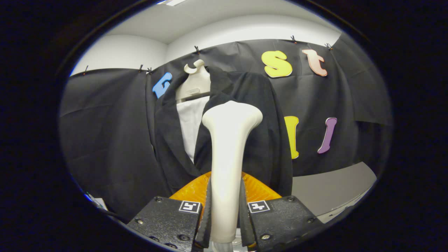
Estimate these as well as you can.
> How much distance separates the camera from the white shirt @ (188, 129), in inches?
Roughly 11.8 inches.
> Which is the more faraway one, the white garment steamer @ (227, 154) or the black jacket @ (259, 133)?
Looks like the black jacket.
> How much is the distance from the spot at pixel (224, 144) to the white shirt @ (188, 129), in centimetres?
Somewhere around 20.3 centimetres.
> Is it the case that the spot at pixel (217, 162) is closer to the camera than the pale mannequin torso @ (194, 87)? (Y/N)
Y
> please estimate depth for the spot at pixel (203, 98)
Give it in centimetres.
Looks like 28.6 centimetres.
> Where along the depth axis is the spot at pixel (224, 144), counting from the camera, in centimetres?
Somewhere near 12.4 centimetres.
